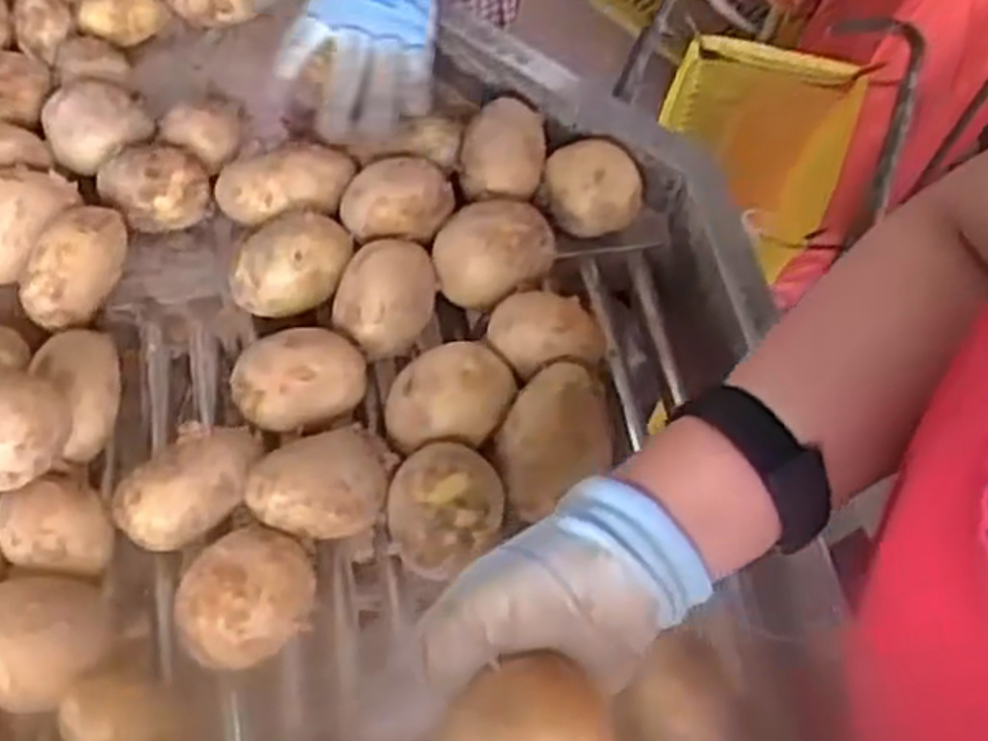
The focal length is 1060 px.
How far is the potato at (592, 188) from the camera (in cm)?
67.3
